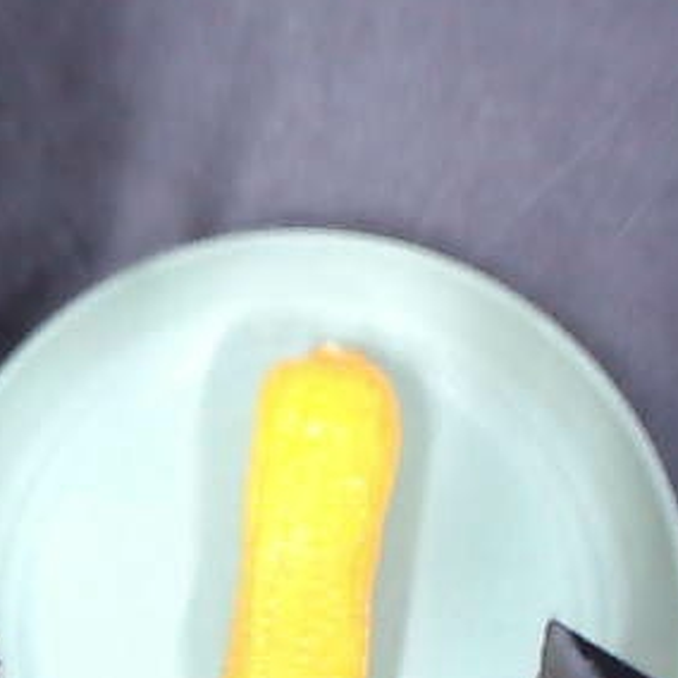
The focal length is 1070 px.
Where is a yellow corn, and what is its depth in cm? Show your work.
Position in the image: (328, 411)
Edge pixels: (236, 608), (368, 626)
Apparent size = √((368 − 236)² + (626 − 608)²) = 133 px
Actual size ≈ 3.3 cm
Distance = focal length × actual size / apparent size = 1070 × 3.3 / 133 = 26.5 cm
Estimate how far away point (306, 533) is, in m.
0.264
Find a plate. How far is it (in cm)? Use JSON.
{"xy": [77, 528], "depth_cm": 30.3}
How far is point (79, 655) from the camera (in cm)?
29.7
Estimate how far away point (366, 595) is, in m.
0.268
